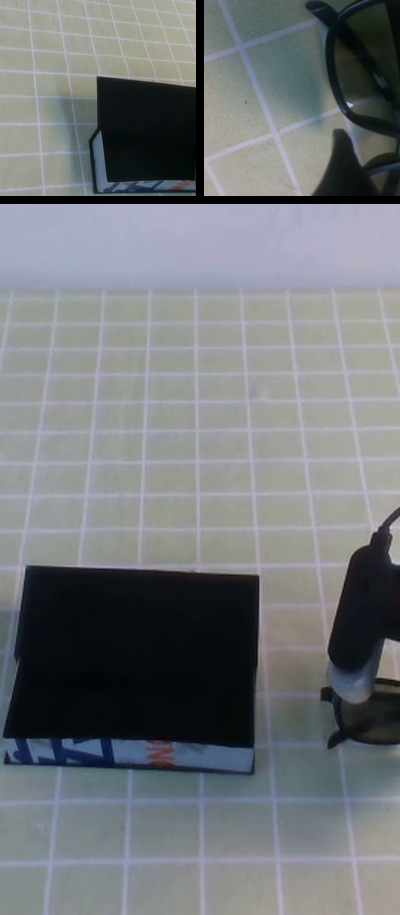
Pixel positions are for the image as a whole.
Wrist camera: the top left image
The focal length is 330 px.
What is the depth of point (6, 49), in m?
0.471
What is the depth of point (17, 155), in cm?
38.8
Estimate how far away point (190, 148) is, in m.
0.400
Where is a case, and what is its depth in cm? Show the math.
Position in the image: (150, 133)
Edge pixels: (145, 192), (157, 83)
Apparent size = √((157 - 145)² + (192 - 83)²) = 110 px
True size ≈ 13.7 cm
Distance = focal length · true size / apparent size = 330 · 13.7 / 110 = 41.1 cm
